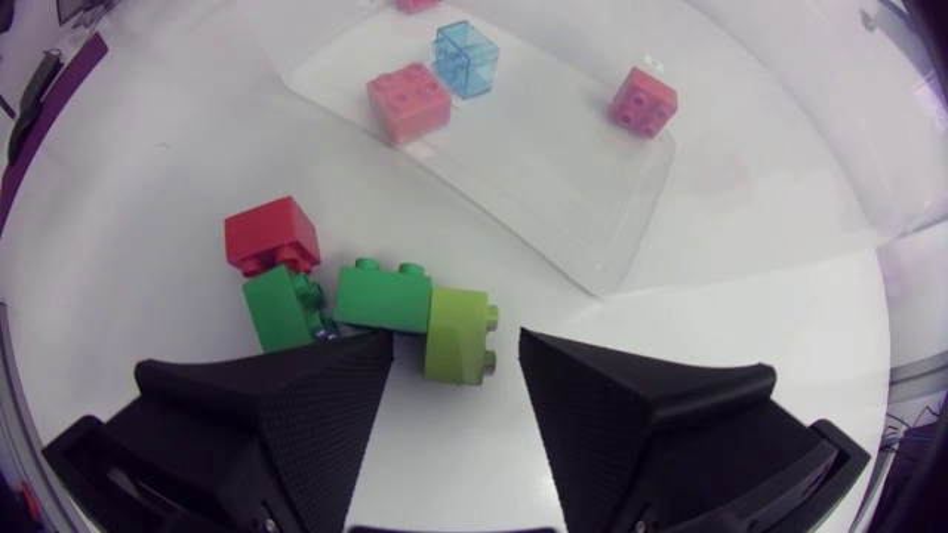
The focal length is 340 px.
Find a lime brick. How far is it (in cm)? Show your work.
Location: (458, 333)
Opposite edges: (456, 384), (466, 290)
Size in the image = √((466 − 456)² + (384 − 290)²) = 95 px
Real size ≈ 3.1 cm
Depth = focal length × real size ÷ size in the image = 340 × 3.1 ÷ 95 = 11.1 cm
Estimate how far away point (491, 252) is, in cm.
14.9
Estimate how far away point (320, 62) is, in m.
0.178
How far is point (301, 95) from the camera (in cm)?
16.9
